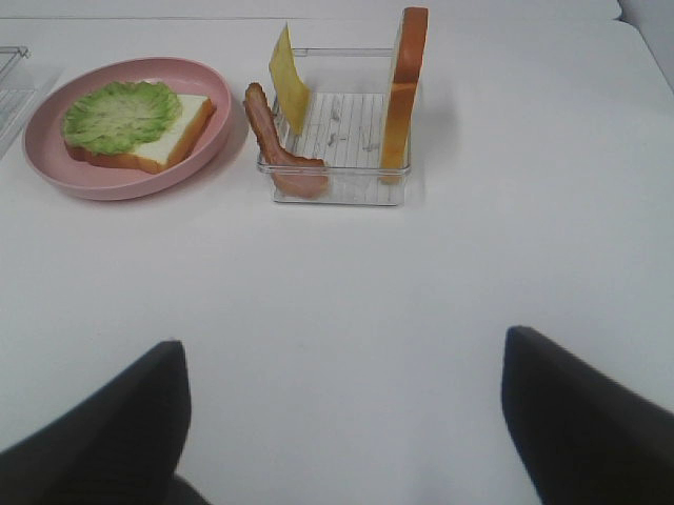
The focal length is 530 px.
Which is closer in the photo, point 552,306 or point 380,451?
point 380,451

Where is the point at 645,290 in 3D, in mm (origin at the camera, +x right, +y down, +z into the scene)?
(236, 45, 407)

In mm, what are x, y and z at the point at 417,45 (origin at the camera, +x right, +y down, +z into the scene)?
(64, -148, 418)

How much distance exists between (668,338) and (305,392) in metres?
0.26

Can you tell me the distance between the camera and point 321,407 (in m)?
0.36

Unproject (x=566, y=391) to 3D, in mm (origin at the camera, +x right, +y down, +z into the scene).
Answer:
(40, 28, 92)

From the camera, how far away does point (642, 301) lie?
1.315ft

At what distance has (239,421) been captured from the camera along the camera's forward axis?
355 millimetres

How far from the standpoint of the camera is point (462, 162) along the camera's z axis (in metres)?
0.51

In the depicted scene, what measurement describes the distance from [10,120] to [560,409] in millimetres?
650

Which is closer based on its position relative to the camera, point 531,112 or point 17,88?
point 531,112

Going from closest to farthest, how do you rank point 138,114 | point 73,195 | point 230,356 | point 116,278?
point 230,356, point 116,278, point 73,195, point 138,114

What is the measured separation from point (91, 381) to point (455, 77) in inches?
18.71

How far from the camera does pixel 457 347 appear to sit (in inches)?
15.04

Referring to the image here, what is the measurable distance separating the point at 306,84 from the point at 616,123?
1.069 feet

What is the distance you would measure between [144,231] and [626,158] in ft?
1.48

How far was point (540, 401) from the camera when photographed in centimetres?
10.2

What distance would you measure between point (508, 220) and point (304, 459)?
0.26 meters

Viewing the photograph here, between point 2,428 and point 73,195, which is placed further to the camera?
point 73,195

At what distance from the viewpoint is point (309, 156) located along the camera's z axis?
0.53 meters

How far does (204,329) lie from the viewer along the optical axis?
1.318 ft

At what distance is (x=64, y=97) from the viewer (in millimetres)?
569

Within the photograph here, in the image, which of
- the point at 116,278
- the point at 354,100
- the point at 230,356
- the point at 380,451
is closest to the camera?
the point at 380,451
